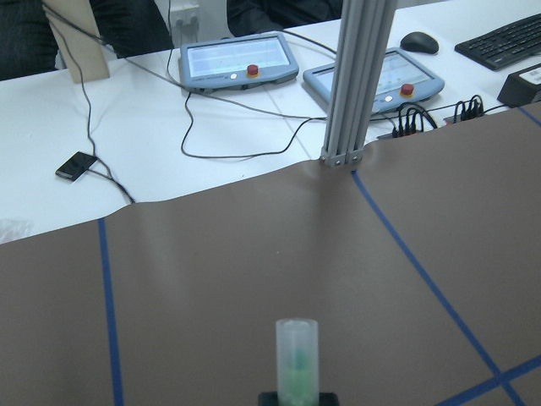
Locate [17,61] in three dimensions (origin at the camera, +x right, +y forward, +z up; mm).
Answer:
(-706, 1087, 400)

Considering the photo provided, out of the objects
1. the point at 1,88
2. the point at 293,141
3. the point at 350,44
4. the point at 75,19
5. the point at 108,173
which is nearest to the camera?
the point at 350,44

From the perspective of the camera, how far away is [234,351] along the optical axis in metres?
0.458

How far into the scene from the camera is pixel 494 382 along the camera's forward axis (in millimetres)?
433

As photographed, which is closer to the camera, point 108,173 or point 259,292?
point 259,292

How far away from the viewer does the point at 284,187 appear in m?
0.633

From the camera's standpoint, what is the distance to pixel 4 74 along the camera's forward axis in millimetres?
1092

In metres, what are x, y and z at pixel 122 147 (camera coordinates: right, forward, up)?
(-0.328, 0.868, 0.126)

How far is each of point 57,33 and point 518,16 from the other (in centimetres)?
139.2

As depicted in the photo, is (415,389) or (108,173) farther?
(108,173)

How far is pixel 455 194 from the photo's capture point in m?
0.623

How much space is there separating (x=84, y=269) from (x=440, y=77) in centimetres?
97.2

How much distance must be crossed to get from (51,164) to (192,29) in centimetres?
175.4

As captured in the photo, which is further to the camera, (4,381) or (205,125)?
(205,125)

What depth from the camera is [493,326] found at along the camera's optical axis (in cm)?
47.6

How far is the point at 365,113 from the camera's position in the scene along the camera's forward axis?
0.604m

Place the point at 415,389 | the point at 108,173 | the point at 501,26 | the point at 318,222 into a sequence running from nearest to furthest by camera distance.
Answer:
the point at 415,389 < the point at 318,222 < the point at 108,173 < the point at 501,26

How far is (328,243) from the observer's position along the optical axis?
0.561 metres

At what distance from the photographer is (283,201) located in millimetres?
614

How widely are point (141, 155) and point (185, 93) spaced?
0.794 ft

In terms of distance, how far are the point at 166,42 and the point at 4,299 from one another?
1028mm

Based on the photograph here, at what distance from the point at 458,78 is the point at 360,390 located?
909 millimetres

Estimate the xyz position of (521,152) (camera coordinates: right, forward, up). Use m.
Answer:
(0.442, 0.688, 0.092)
